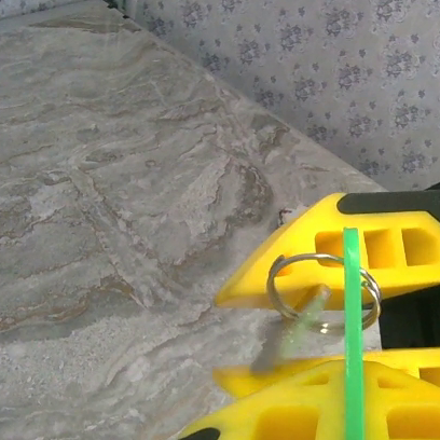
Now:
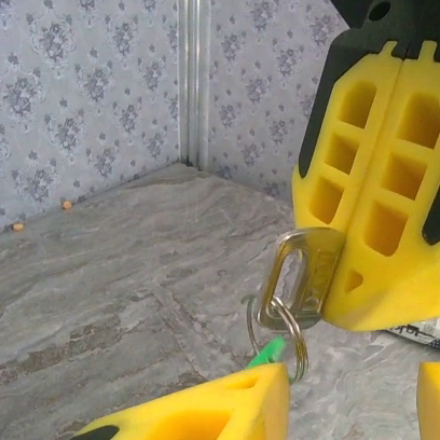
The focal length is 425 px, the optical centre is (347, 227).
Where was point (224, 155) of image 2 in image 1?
[159, 5]
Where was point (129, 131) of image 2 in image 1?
out of view
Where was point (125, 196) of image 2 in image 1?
[29, 37]
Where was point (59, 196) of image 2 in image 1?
out of view
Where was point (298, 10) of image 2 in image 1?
out of view
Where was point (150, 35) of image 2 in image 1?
out of view
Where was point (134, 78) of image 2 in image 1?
out of view
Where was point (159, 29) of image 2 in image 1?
out of view
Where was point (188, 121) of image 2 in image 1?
out of view
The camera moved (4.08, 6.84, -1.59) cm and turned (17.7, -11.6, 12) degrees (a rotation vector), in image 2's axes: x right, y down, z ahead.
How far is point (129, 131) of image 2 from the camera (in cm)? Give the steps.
In image 1: out of view, so can't triangulate
Depth ≈ 73.7 cm
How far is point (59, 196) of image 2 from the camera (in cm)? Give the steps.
In image 1: out of view, so can't triangulate
Depth ≈ 64.9 cm
